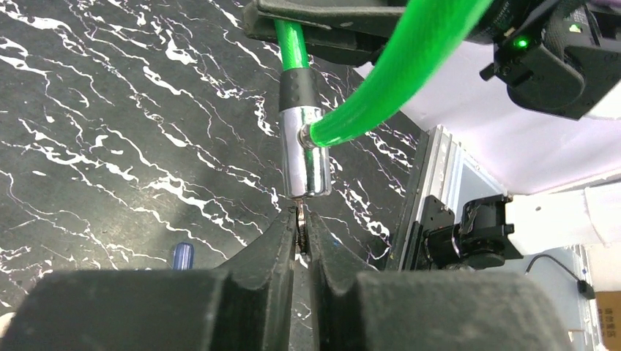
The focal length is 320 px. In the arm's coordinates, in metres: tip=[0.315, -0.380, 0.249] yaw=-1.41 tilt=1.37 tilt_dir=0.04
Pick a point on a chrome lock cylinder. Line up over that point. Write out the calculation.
Chrome lock cylinder: pixel (306, 150)
Where the gripper would land: (299, 216)
Gap right in the picture ≈ -0.010 m (measured parallel to the ground, though from here the point appears right of the landing spot)
Gap up in the picture ≈ 0.021 m
Picture right, in the arm's axes = (cos(yaw), sin(yaw)) = (cos(-1.41), sin(-1.41)) = (0.160, -0.987)
Picture up, in the arm's axes = (-sin(yaw), cos(yaw)) = (0.987, 0.160)
Move = gap right × picture right + gap up × picture up = -0.010 × (0.160, -0.987) + 0.021 × (0.987, 0.160) = (0.019, 0.013) m
New position = tip + move = (0.315, -0.380) + (0.019, 0.013) = (0.334, -0.367) m
Length of the move = √(0.019² + 0.013²) = 0.023 m
Already lined up (within 0.02 m)? 0.023 ≥ 0.02, so no
